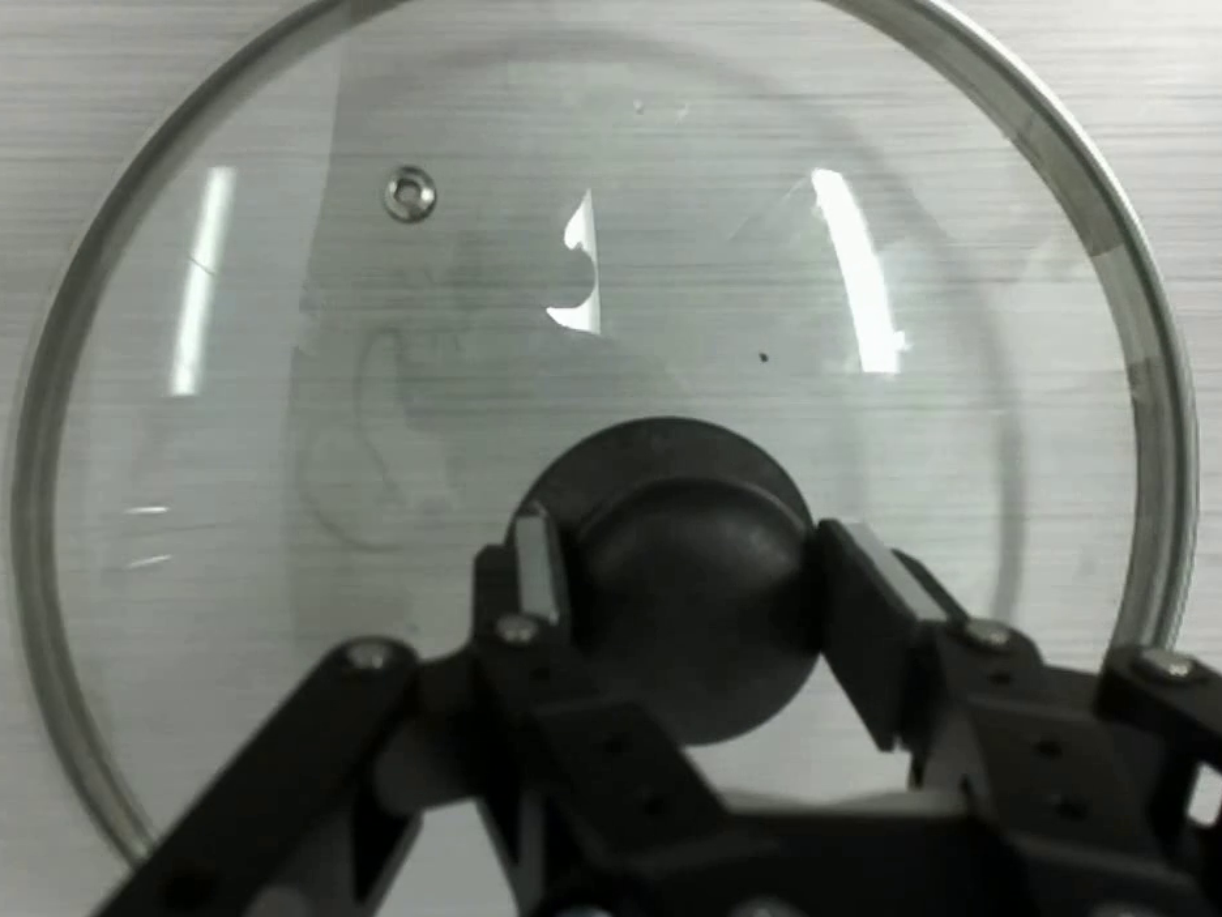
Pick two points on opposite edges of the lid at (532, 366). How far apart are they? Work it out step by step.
Physical size ≈ 24.9 cm
Edge pixels: (13, 472), (1144, 243)
Apparent size = √((1144 - 13)² + (472 - 243)²) = 1154 px
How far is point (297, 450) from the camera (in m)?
0.263
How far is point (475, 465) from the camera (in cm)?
26.6
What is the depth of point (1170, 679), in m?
0.115
